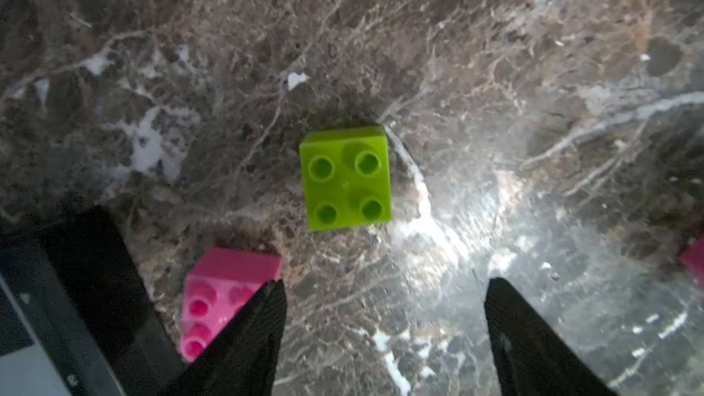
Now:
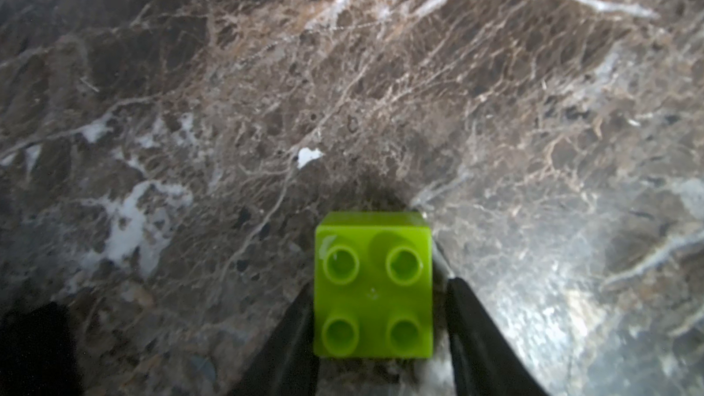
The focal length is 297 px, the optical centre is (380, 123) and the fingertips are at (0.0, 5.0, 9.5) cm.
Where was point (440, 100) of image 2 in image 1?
[406, 28]
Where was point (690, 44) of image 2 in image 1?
out of view
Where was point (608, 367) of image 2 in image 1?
[520, 218]
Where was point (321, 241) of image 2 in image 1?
[304, 154]
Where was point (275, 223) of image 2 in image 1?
[274, 135]
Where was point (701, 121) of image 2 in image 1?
[610, 40]
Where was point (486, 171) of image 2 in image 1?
[442, 86]
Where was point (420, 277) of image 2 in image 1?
[380, 171]
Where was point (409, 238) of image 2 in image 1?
[371, 145]
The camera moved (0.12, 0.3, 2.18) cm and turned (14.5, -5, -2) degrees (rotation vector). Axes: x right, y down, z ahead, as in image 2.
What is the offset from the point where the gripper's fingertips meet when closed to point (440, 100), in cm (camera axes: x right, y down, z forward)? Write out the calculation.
Match in image 1: (406, 28)
Lens distortion: small
Without the rotation = (406, 28) rotated by (-14.5, 5, 2) degrees = (433, 107)
Disparity in x = 433 - 440 = -7 px, too small to triangulate
Depth ≈ 10.2 cm
Right of the camera = (x - centre x) × depth / focal length = (440 - 380) × 10.2 / 297 = 2.1 cm
Down from the camera = (y - centre y) × depth / focal length = (100 - 123) × 10.2 / 297 = -0.8 cm
From the fingertips = (right, down, depth) - fingertips = (2.1, -0.8, 10.2) - (0.0, 5.0, 9.5) = (2.1, -5.8, 0.7) cm
Between the fingers? no
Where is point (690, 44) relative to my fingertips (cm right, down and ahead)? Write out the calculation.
Match in image 1: out of view, so can't triangulate
Depth ≈ 10.2 cm
Right of the camera ≈ 10.7 cm
Down from the camera ≈ -2.5 cm
From the fingertips = (right, down, depth) - fingertips = (10.7, -2.5, 10.2) - (0.0, 5.0, 9.5) = (10.7, -7.5, 0.7) cm
Between the fingers? no
